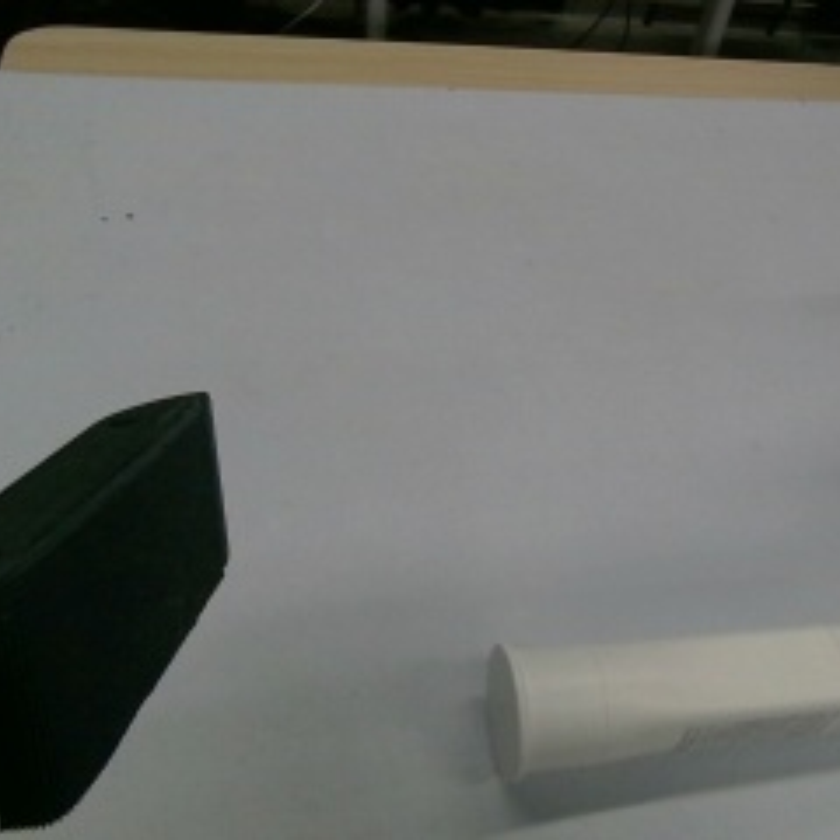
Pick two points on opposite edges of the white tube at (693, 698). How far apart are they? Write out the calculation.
True span ≈ 2.1 cm
Endpoints: (690, 641), (697, 746)
Span in the image = sqrt((697 - 690)^2 + (746 - 641)^2) = 105 px
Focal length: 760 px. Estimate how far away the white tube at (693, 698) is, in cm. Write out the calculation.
Distance = focal length * true span / span in the image = 760 * 2.1 / 105 = 15.2 cm
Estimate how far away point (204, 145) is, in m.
0.302
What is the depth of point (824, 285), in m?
0.307
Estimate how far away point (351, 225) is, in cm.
28.2
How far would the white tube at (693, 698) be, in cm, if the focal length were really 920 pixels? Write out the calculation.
Distance = focal length * true span / span in the image = 920 * 2.1 / 105 = 18.4 cm
